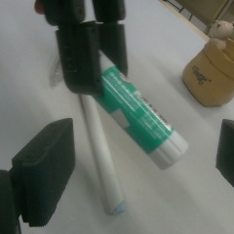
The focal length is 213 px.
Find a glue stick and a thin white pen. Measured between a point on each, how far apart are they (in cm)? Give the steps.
Glue stick: at (139, 112), depth: about 13.0 cm
Thin white pen: at (100, 146), depth: about 19.8 cm
Difference in the image plane: about 4.4 cm
Depth difference = 19.8 - 13.0 = 6.8 cm
Straight-line distance = sqrt(difference in the image plane^2 + depth difference^2) = sqrt(4.4^2 + 6.8^2) = 8.1 cm
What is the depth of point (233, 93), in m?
0.302
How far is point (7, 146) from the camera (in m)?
0.175
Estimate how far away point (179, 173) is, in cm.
22.1
